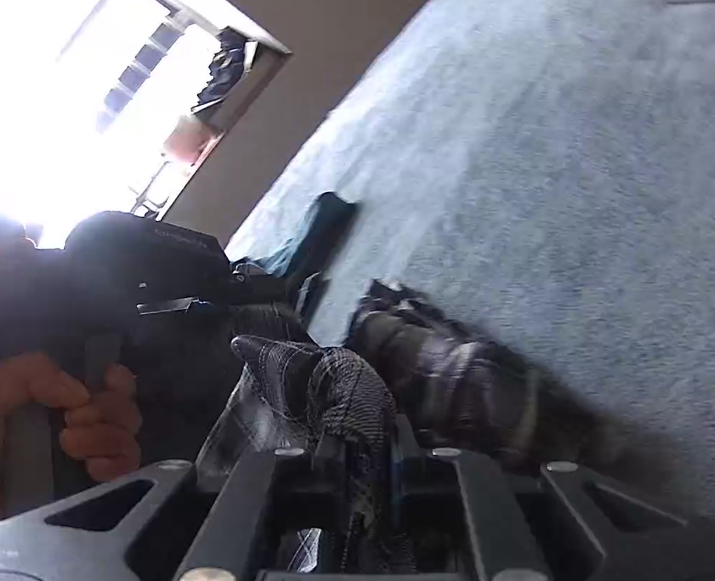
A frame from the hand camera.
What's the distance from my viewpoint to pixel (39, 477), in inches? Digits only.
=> 8.4
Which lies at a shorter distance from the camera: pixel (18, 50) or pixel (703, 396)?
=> pixel (703, 396)
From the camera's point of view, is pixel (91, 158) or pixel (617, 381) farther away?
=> pixel (91, 158)
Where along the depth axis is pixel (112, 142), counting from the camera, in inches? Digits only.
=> 78.4
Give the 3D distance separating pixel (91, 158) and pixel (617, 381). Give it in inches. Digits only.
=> 89.0
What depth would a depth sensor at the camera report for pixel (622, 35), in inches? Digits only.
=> 12.8
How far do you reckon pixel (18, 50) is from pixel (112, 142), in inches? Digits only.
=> 24.7
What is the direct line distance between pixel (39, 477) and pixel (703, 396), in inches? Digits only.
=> 11.5
